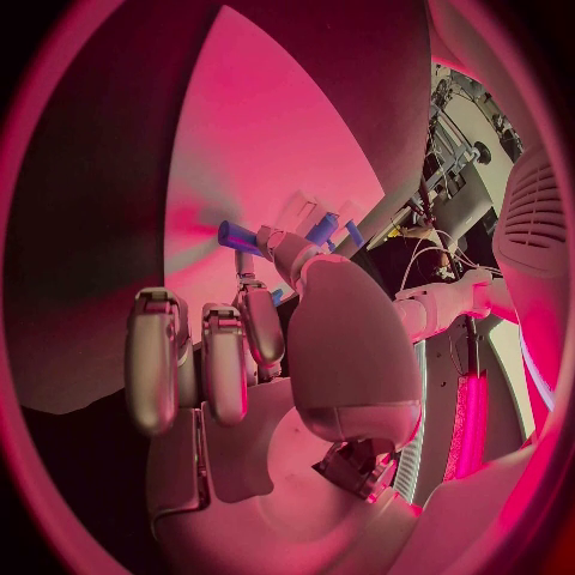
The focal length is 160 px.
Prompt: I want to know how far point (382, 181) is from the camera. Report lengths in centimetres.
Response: 23 cm

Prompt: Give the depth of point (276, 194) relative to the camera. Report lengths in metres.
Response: 0.13 m

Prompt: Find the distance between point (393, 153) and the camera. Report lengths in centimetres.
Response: 17 cm

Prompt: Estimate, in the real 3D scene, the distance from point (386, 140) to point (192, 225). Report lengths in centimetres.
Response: 22 cm

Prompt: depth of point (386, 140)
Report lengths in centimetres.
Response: 14 cm

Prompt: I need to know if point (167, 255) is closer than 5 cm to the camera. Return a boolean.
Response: False

